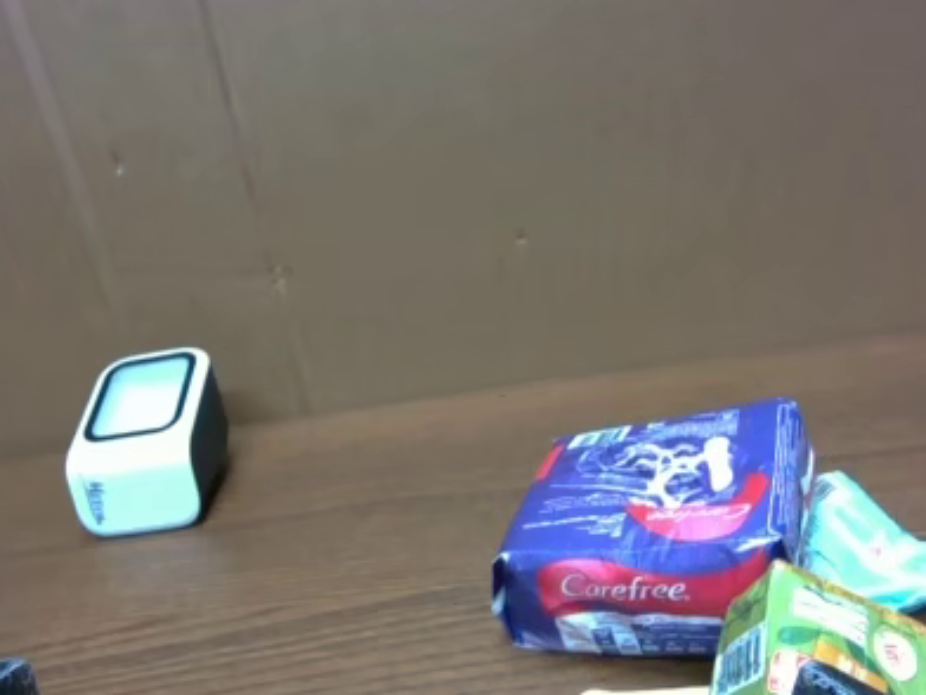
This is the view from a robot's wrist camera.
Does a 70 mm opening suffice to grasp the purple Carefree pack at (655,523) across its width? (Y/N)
N

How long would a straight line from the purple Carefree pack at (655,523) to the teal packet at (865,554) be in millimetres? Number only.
101

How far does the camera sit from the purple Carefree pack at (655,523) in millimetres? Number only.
315

